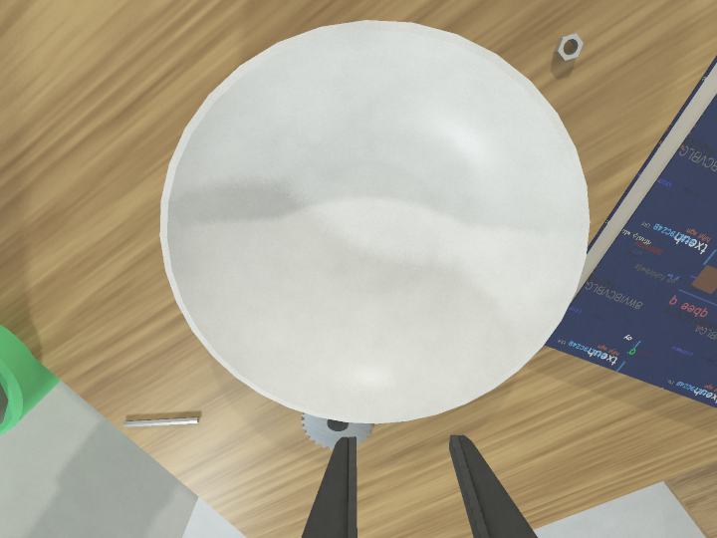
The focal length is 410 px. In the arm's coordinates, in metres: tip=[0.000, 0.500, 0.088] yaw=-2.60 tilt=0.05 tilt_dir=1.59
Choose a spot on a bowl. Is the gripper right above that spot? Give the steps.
Bowl: at (374, 221)
Where the gripper would land: (380, 233)
Gap right in the image ≈ -0.003 m
Gap up in the image ≈ 0.007 m
Image right, in the arm's axes = (cos(yaw), sin(yaw)) = (cos(-2.60), sin(-2.60)) = (-0.857, -0.516)
Image up, in the arm's axes = (-sin(yaw), cos(yaw)) = (0.516, -0.857)
Move = gap right · image right + gap up · image up = -0.003 · (-0.857, -0.516) + 0.007 · (0.516, -0.857) = (0.006, -0.004) m
New position = tip + move = (0.000, 0.500) + (0.006, -0.004) = (0.006, 0.496) m
Length of the move = √(0.006² + (-0.004)²) = 0.007 m
Lined up (within 0.02 m)? 0.007 < 0.02, so yes
